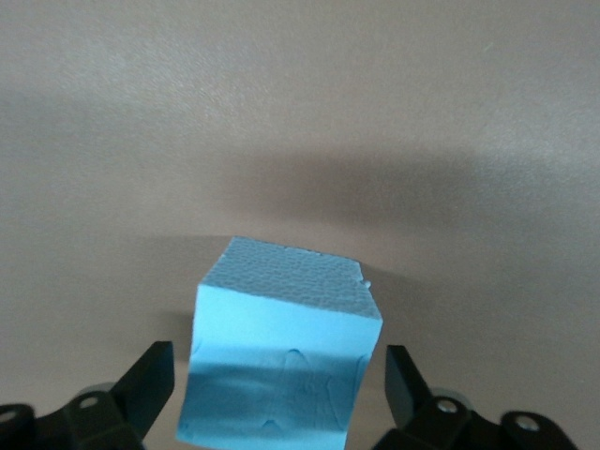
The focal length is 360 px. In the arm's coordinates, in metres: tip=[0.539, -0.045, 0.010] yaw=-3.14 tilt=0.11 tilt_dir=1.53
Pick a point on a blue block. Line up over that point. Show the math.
Blue block: pixel (281, 356)
Going straight down, the gripper lands at: (280, 366)
Gap right in the image ≈ 0.004 m
Gap up in the image ≈ 0.029 m
Image right, in the arm's axes = (cos(yaw), sin(yaw)) = (cos(-3.14), sin(-3.14)) = (-1.000, -0.002)
Image up, in the arm's axes = (-sin(yaw), cos(yaw)) = (0.002, -1.000)
Move = gap right * image right + gap up * image up = 0.004 * (-1.000, -0.002) + 0.029 * (0.002, -1.000) = (-0.004, -0.029) m
Goal = tip + move = (0.539, -0.045) + (-0.004, -0.029) = (0.535, -0.074) m
Length of the move = sqrt((-0.004)^2 + (-0.029)^2) = 0.029 m
Lined up before moving (within 0.02 m)? 0.029 >= 0.02, so no
